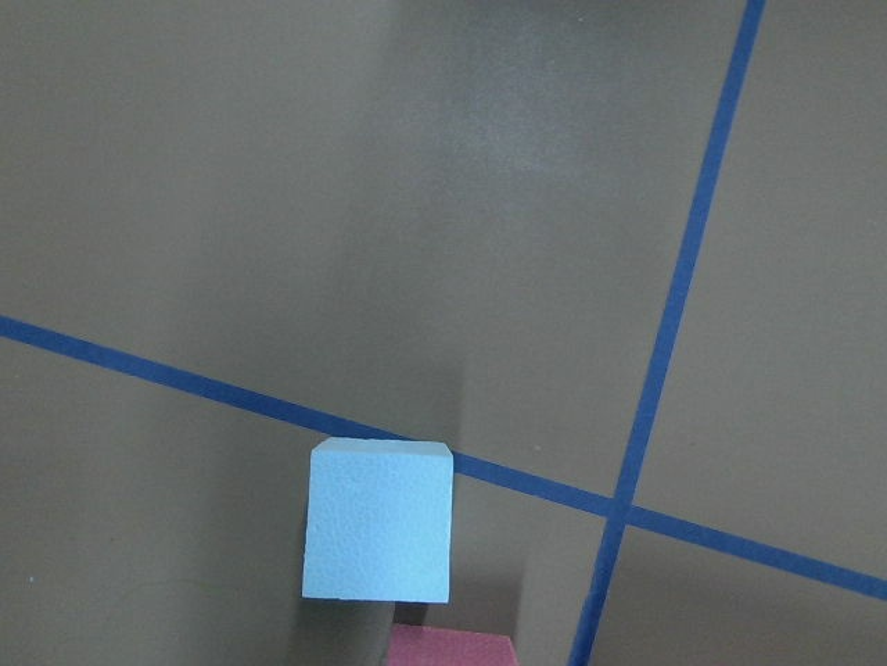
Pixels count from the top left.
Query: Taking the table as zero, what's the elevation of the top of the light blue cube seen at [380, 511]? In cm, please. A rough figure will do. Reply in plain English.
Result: Its top is 6 centimeters up.
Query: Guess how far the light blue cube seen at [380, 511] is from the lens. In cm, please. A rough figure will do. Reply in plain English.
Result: 26 centimeters or so.
